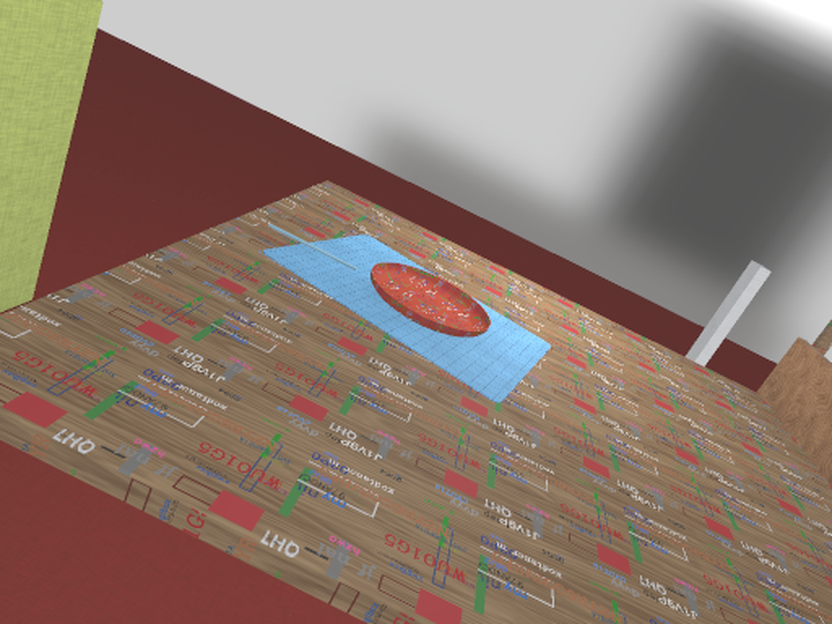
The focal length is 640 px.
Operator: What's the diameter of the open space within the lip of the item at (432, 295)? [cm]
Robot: 21.6cm
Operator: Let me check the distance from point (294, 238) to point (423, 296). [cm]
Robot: 24.3cm
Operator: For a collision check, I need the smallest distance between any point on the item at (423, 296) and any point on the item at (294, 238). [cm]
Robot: 3.2cm
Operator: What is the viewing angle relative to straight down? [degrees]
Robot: 69°
